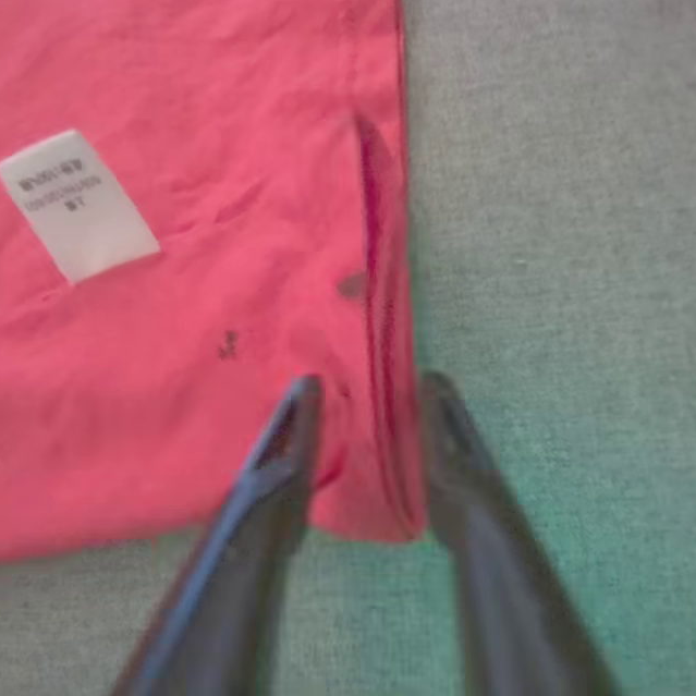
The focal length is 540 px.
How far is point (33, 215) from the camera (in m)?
0.123
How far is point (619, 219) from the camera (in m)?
0.132
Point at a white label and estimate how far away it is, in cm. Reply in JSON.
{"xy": [75, 204], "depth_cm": 12.4}
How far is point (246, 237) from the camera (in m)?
0.135
